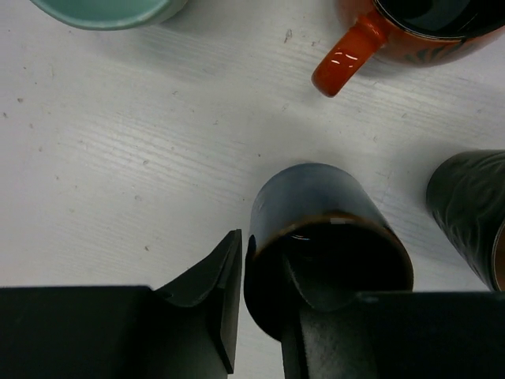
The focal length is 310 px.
If the gripper sweeps from the far left of the camera view to the far right, does it pass the orange cup near column 432, row 37 after or before passing its current position? -> after
If the image were rotated 180 degrees, which side of the small teal cup near column 91, row 15 would the orange cup near column 432, row 37 be on, right or left? -> left
